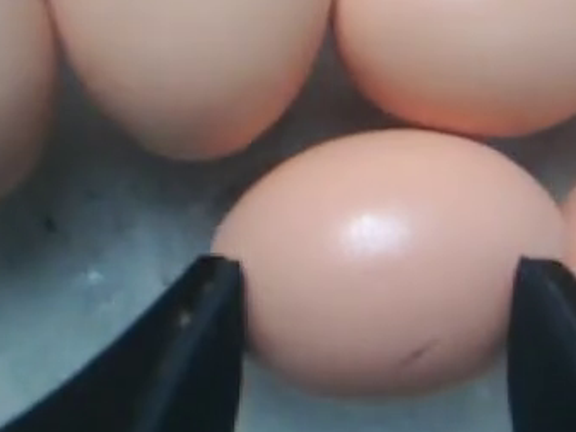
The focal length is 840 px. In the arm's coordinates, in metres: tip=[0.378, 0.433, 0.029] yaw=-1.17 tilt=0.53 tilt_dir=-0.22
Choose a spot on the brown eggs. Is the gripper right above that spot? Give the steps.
Brown eggs: at (388, 256)
Spot straight below the gripper: (381, 317)
Gap right in the picture: about -0.001 m
Gap up in the picture: about 0.009 m
Picture right, in the arm's axes = (cos(yaw), sin(yaw)) = (cos(-1.17), sin(-1.17)) = (0.390, -0.921)
Picture up, in the arm's axes = (-sin(yaw), cos(yaw)) = (0.921, 0.390)
Move = gap right * picture right + gap up * picture up = -0.001 * (0.390, -0.921) + 0.009 * (0.921, 0.390) = (0.008, 0.004) m
New position = tip + move = (0.378, 0.433) + (0.008, 0.004) = (0.386, 0.437) m
Length of the move = sqrt(0.008^2 + 0.004^2) = 0.009 m
Lined up (within 0.02 m)? 0.009 < 0.02, so yes
